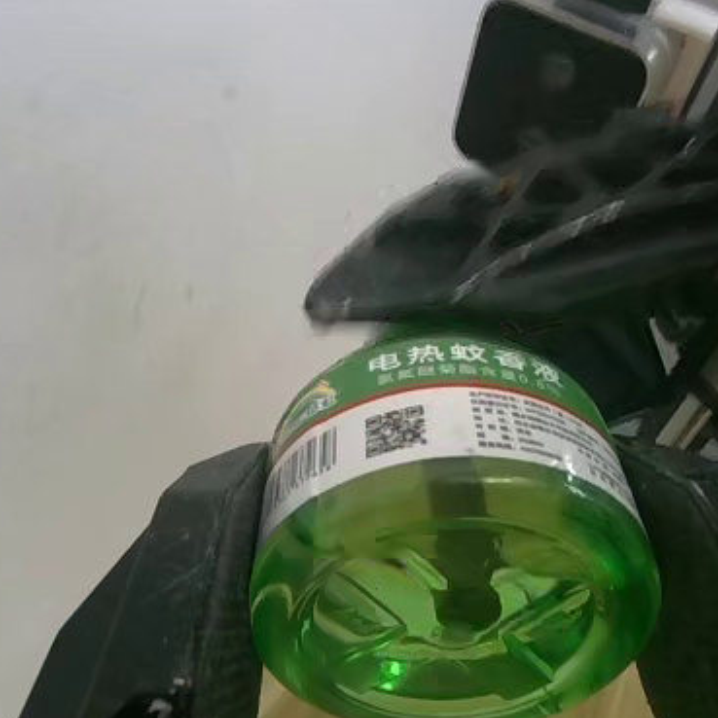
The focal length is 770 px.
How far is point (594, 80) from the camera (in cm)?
13.9
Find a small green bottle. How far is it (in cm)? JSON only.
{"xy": [456, 578], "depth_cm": 7.6}
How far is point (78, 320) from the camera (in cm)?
33.2
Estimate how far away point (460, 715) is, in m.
0.090
